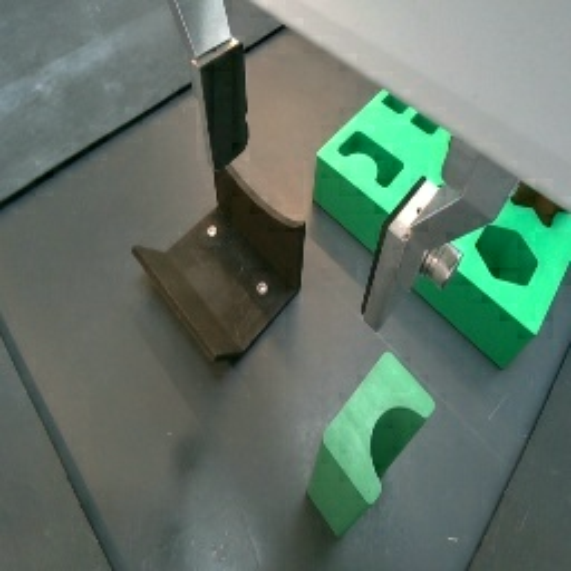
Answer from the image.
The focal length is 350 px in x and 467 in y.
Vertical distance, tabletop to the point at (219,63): 21 cm
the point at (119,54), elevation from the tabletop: 5 cm
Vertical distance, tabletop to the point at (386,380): 10 cm
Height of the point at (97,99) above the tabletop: 3 cm
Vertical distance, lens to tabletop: 29 cm
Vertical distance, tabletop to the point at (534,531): 3 cm
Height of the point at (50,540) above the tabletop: 3 cm
